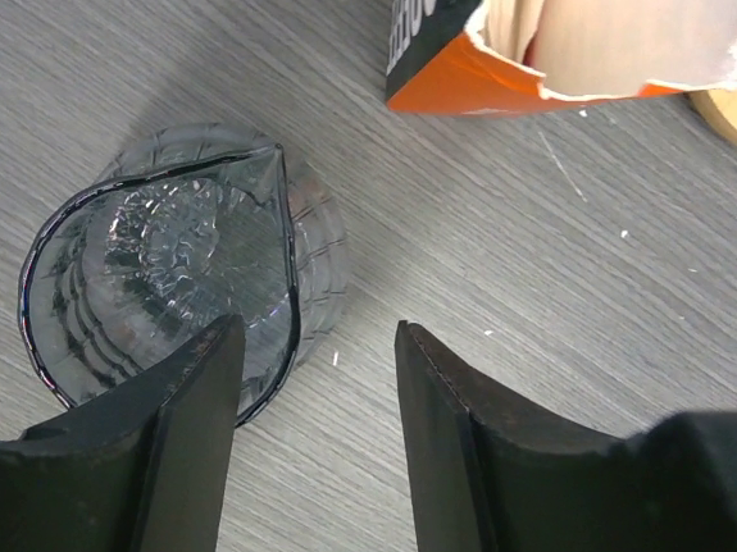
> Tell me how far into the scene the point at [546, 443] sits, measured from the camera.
The point at [546, 443] sits about 6.9 centimetres away.
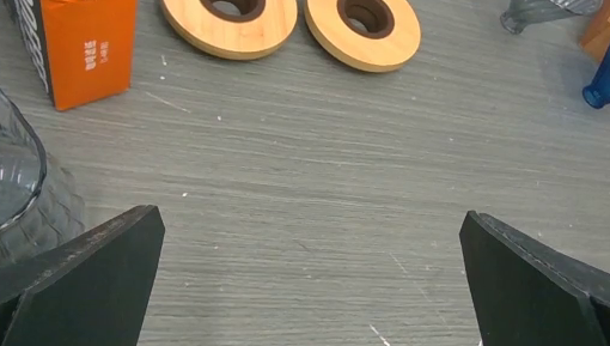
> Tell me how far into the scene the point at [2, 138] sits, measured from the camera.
The point at [2, 138] sits about 31.0 centimetres away.
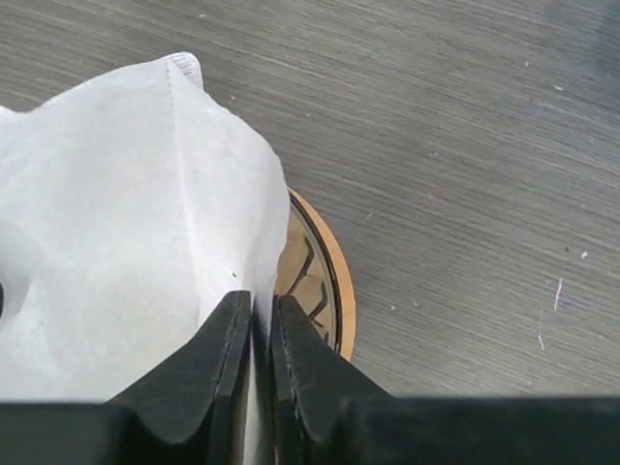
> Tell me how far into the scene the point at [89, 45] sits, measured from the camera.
The point at [89, 45] sits about 35.1 centimetres away.
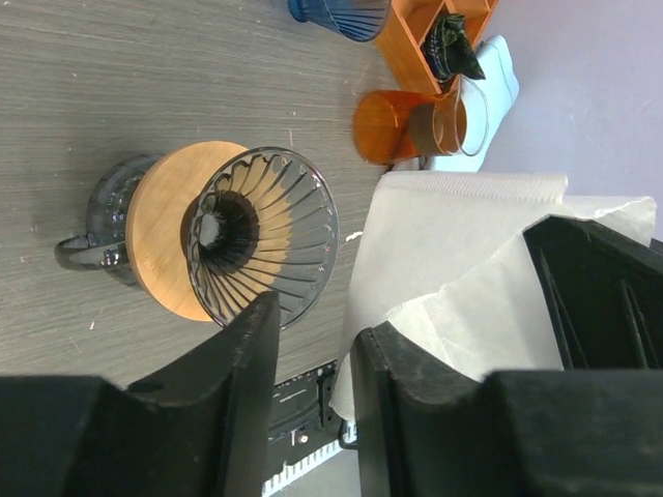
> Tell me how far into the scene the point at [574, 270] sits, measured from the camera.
The point at [574, 270] sits about 15.2 centimetres away.
